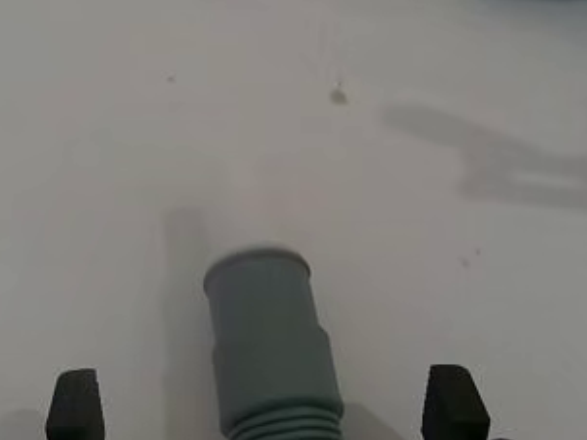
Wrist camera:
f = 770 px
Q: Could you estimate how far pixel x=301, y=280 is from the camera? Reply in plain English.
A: The camera is 6.8 in from pixel x=301, y=280.
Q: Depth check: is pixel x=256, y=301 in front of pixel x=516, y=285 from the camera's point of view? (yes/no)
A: yes
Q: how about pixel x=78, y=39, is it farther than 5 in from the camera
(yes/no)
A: yes
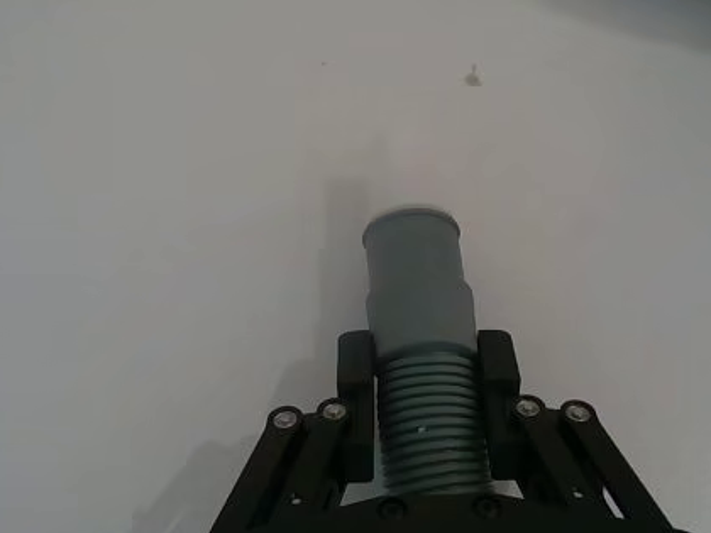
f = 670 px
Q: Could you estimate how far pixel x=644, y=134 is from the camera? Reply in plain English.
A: The camera is 8.1 in from pixel x=644, y=134.
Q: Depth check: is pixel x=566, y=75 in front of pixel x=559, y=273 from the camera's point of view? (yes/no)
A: no
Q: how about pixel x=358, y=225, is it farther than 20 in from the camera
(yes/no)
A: no
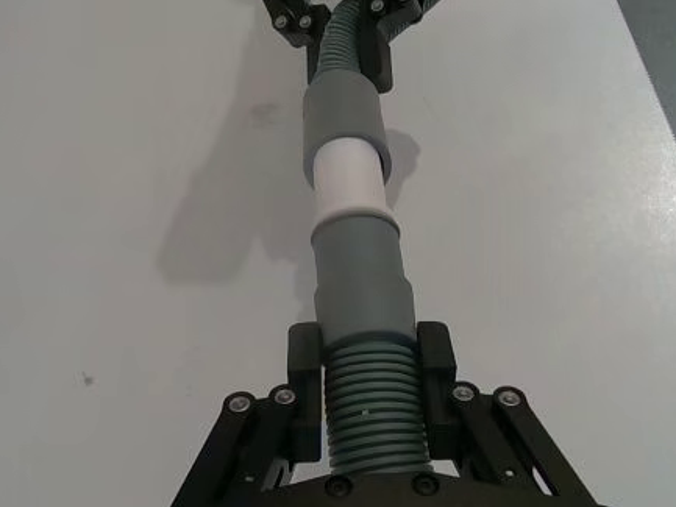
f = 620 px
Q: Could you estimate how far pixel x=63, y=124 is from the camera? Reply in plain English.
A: The camera is 15.2 in from pixel x=63, y=124.
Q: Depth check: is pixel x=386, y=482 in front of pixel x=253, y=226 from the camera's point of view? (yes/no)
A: yes
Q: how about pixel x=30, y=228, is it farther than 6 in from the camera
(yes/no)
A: yes
